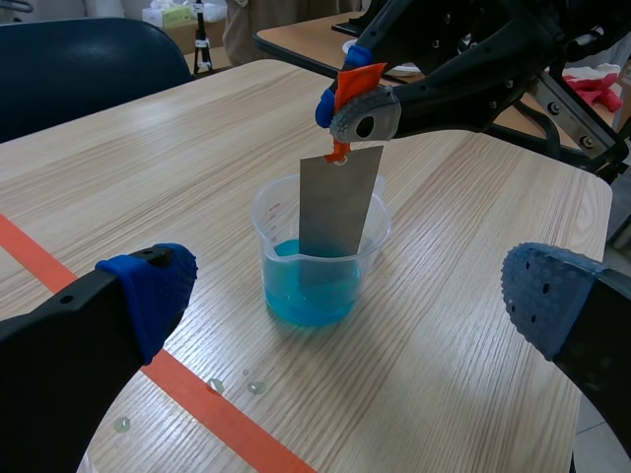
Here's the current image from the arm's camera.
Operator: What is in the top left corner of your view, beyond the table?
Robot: It's a dark blue chair.
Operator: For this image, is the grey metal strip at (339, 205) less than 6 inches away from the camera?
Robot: No
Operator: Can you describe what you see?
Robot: Another robot arm is holding a grey metal plate in a clear plastic beaker of blue liquid on a light wooden table, with my own two blue-tipped fingers in the foreground.
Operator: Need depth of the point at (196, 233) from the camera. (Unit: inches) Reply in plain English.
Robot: Estimated at 14.0 inches.
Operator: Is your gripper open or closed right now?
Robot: My gripper is open, with its two fingers spread wide apart.
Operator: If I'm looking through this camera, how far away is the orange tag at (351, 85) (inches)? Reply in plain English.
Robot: Somewhere near 6.0 inches.
